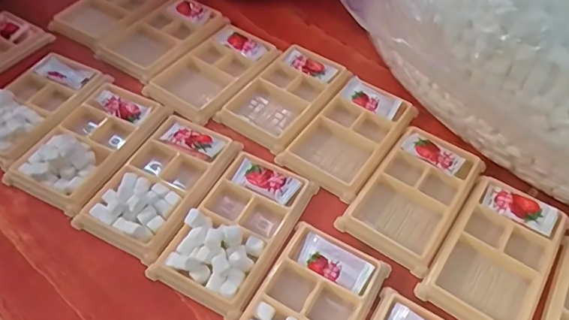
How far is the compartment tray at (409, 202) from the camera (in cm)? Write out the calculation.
Opposite edges: (444, 140), (378, 251)
Real span ≈ 11.2 cm
Span in the image = √((444 - 378)² + (251 - 140)²) = 129 px
Focal length ≈ 480 px
Depth = focal length · real span / span in the image = 480 · 11.2 / 129 = 41.7 cm
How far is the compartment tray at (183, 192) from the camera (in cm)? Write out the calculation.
Opposite edges: (202, 127), (110, 244)
Real span ≈ 12.7 cm
Span in the image = √((202 - 110)² + (244 - 127)²) = 149 px
Depth = focal length · real span / span in the image = 480 · 12.7 / 149 = 40.9 cm
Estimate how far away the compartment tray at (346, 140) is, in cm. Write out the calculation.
Opposite edges: (381, 89), (312, 181)
Real span ≈ 11.0 cm
Span in the image = √((381 - 312)² + (181 - 89)²) = 115 px
Depth = focal length · real span / span in the image = 480 · 11.0 / 115 = 45.9 cm
